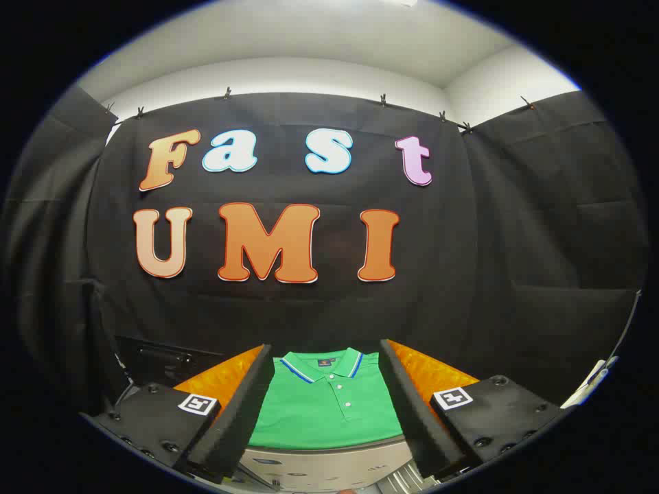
As the crow flies, the surface at column 301, row 332 to the surface at column 434, row 191 is 91.9 cm.
In camera coordinates, the surface at column 434, row 191 has a depth of 92.0 cm.
The surface at column 402, row 108 lies at roughly 90.2 cm from the camera.
